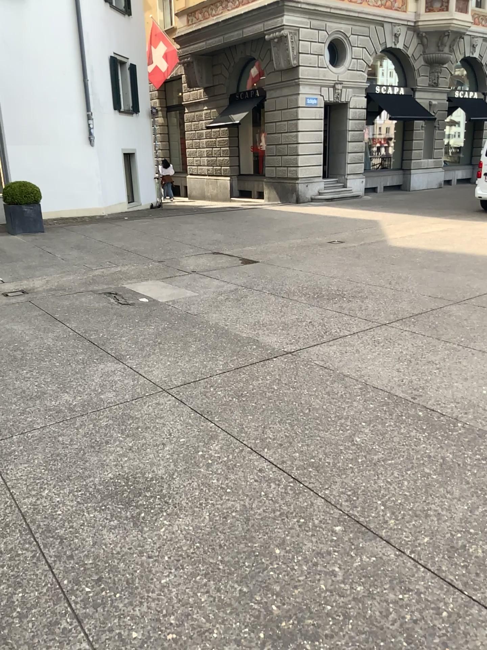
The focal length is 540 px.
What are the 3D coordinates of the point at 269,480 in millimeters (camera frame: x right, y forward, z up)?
(125, 2557, -767)

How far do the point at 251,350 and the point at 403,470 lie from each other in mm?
1842

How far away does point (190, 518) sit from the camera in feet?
7.54

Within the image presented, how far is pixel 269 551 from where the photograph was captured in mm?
2092

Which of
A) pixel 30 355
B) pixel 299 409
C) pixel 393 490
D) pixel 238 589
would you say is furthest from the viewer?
pixel 30 355

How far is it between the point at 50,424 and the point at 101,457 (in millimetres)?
550

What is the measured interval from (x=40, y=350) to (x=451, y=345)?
3.26 m

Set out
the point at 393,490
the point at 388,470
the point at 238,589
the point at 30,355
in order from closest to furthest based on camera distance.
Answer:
the point at 238,589
the point at 393,490
the point at 388,470
the point at 30,355

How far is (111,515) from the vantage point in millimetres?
2328

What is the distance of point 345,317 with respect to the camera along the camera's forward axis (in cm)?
492

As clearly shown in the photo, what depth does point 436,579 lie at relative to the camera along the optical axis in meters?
1.93

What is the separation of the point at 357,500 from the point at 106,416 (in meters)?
1.58

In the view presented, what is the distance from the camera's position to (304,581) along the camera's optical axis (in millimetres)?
1938

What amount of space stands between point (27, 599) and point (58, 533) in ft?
1.12

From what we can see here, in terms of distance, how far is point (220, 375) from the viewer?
3.78 meters

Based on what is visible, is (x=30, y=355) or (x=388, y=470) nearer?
(x=388, y=470)

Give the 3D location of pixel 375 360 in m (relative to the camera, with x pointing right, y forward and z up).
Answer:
(0.97, 3.94, -0.31)

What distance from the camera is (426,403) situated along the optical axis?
128 inches

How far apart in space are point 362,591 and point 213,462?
1.03 m

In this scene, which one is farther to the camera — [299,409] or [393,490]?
[299,409]

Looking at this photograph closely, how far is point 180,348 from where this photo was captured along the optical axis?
432 centimetres

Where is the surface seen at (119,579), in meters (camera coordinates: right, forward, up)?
(-0.45, 1.98, -0.96)

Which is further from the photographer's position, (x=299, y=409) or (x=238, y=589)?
(x=299, y=409)
